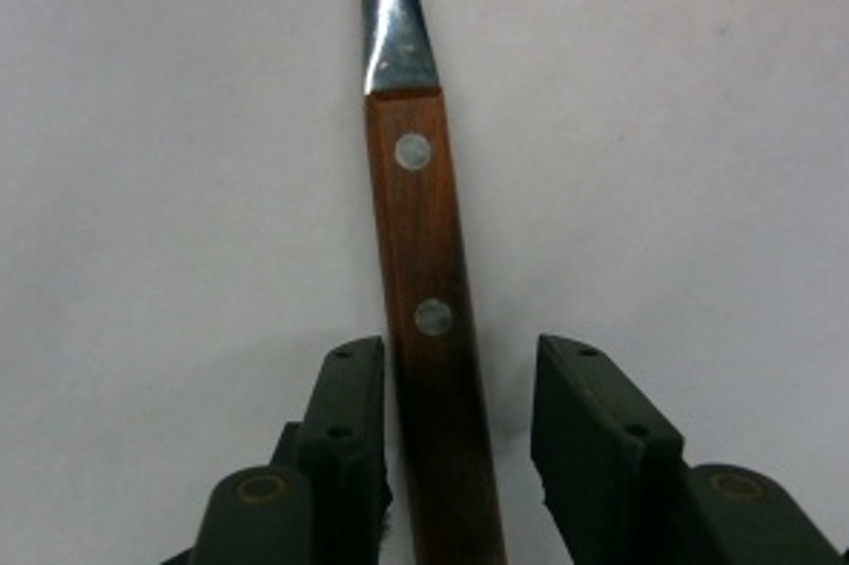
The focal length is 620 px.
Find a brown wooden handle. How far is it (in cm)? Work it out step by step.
Pixel: (446, 437)
Endpoints: (397, 378), (477, 369)
Apparent size = sqrt((477 - 397)^2 + (378 - 369)^2) = 81 px
Real size: about 1.3 cm
Depth = focal length * real size / apparent size = 620 * 1.3 / 81 = 10.0 cm
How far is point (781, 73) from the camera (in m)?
0.113
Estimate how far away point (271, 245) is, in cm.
11.0
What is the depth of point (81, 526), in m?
0.112
